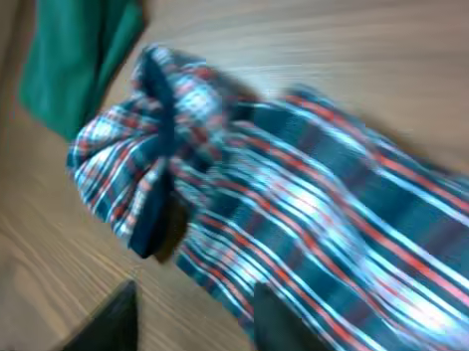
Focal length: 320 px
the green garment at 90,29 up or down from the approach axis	up
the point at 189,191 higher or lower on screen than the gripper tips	higher
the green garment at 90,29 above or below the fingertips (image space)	above
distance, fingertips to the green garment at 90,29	41.9 cm
